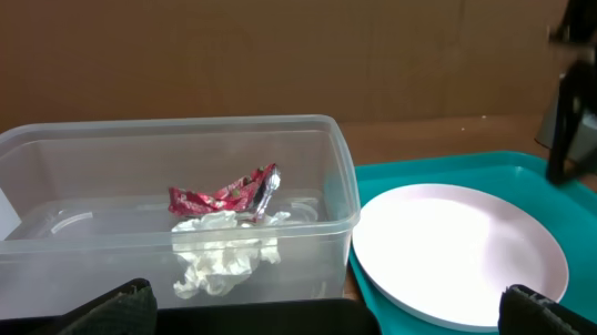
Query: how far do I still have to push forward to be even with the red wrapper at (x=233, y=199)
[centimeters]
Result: Looking down the gripper's axis, the fingertips are behind the red wrapper at (x=233, y=199) by 21.8 centimeters.
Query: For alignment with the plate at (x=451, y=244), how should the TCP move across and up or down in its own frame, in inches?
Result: Aligning the claw with the plate at (x=451, y=244) in the end effector's frame takes 4.6 inches right and 5.6 inches down.
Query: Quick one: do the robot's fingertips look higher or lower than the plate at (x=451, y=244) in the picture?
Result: The robot's fingertips are lower in the picture.
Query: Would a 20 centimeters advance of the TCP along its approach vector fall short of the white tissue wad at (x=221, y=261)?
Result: no
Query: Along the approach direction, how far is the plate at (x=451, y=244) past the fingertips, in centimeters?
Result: In the pointing direction, the distance still to close between the jaws and the plate at (x=451, y=244) is 21.0 centimeters.
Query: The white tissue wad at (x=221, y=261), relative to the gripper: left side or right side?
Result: Measured against the claw, the white tissue wad at (x=221, y=261) lies left.
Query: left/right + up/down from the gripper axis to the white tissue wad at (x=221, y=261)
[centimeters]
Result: Aligning the claw with the white tissue wad at (x=221, y=261) in the gripper frame takes 6.9 centimeters left and 8.2 centimeters down.
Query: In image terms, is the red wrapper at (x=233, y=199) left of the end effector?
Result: yes
